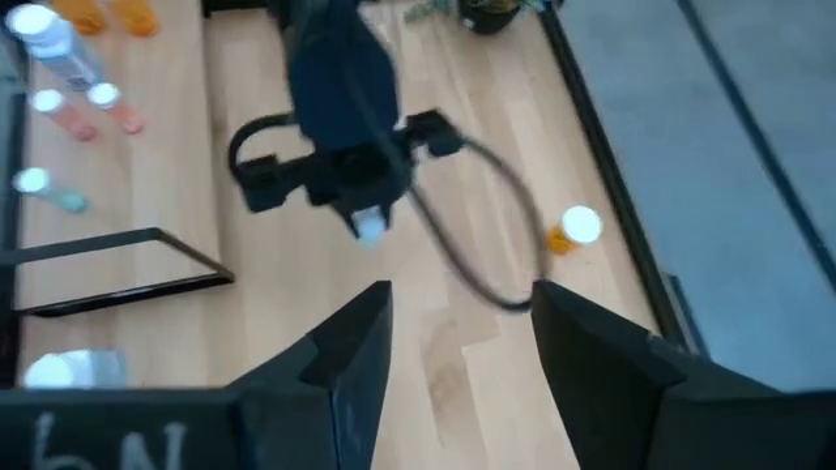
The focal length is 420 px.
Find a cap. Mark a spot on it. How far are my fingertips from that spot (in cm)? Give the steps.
Where the fingertips would meet: at (459, 303), depth ≈ 10.9 cm
Cap: at (581, 223), depth ≈ 48.0 cm
Forward = object depth − fingertip depth = 48.0 − 10.9 = 37.1 cm
Right of the fingertips ≈ 17.7 cm
Down from the fingertips ≈ -2.7 cm
Straight-line distance = √(forward² + right² + down²) = √(37.1² + 17.7² + (-2.7)²) = 41.2 cm
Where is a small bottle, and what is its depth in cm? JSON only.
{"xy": [50, 103], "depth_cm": 42.8}
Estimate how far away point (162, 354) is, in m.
0.46
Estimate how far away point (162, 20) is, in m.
0.55
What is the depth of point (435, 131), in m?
0.35
